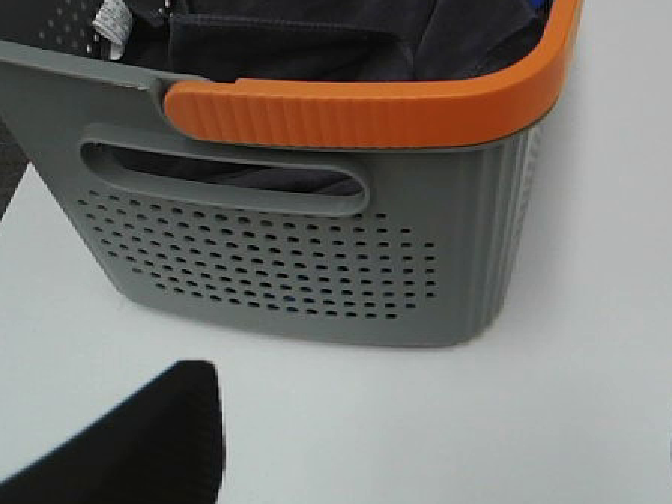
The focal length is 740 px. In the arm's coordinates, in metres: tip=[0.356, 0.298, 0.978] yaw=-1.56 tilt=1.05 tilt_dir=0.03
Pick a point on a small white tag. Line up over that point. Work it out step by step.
Small white tag: pixel (113, 21)
Spot straight below the gripper: below the image
Offset right in the image: about -0.184 m
Offset up in the image: about 0.287 m
Image right, in the arm's axes = (cos(yaw), sin(yaw)) = (cos(-1.56), sin(-1.56)) = (0.011, -1.000)
Image up, in the arm's axes = (-sin(yaw), cos(yaw)) = (1.000, 0.011)
Move = offset right * image right + offset up * image up = -0.184 * (0.011, -1.000) + 0.287 * (1.000, 0.011) = (0.285, 0.187) m
Target = tip + move = (0.356, 0.298) + (0.285, 0.187) = (0.641, 0.485) m
Distance to move = sqrt(0.285^2 + 0.187^2) = 0.341 m
Lined up already (within 0.02 m)? 0.341 >= 0.02, so no
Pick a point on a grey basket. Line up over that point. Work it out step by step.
Grey basket: pixel (317, 265)
Spot straight below the gripper: below the image
Offset right in the image: about -0.062 m
Offset up in the image: about 0.150 m
Image right, in the arm's axes = (cos(yaw), sin(yaw)) = (cos(-1.56), sin(-1.56)) = (0.011, -1.000)
Image up, in the arm's axes = (-sin(yaw), cos(yaw)) = (1.000, 0.011)
Move = offset right * image right + offset up * image up = -0.062 * (0.011, -1.000) + 0.150 * (1.000, 0.011) = (0.149, 0.064) m
Target = tip + move = (0.356, 0.298) + (0.149, 0.064) = (0.505, 0.362) m
Distance to move = sqrt(0.149^2 + 0.064^2) = 0.162 m
Lined up already (within 0.02 m)? 0.162 >= 0.02, so no
